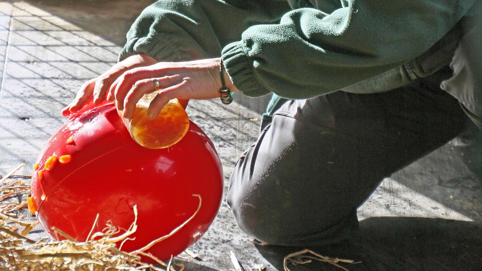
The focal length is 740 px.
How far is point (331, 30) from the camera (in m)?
1.230
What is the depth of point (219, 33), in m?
1.569
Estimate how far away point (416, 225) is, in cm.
168.9
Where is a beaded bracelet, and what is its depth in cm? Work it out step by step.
Pixel: (224, 89)
Edge pixels: (221, 61), (227, 104)
Size in the image = √((227 - 221)² + (104 - 61)²) = 43 px
Physical size ≈ 7.8 cm
Distance = focal length · physical size / size in the image = 740 · 7.8 / 43 = 134.2 cm
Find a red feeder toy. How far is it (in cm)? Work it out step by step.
Pixel: (126, 184)
Edge pixels: (35, 167), (220, 199)
Size in the image = √((220 - 35)² + (199 - 167)²) = 188 px
Physical size ≈ 32.6 cm
Distance = focal length · physical size / size in the image = 740 · 32.6 / 188 = 128.3 cm
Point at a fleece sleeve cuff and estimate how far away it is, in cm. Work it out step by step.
Pixel: (242, 70)
Edge pixels: (227, 45), (257, 96)
Size in the image = √((257 - 227)² + (96 - 45)²) = 59 px
Physical size ≈ 10.2 cm
Distance = focal length · physical size / size in the image = 740 · 10.2 / 59 = 127.9 cm
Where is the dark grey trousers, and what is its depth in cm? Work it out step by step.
Pixel: (335, 158)
Edge pixels: (235, 216), (449, 94)
Size in the image = √((449 - 235)² + (216 - 94)²) = 246 px
Physical size ≈ 50.6 cm
Distance = focal length · physical size / size in the image = 740 · 50.6 / 246 = 152.2 cm
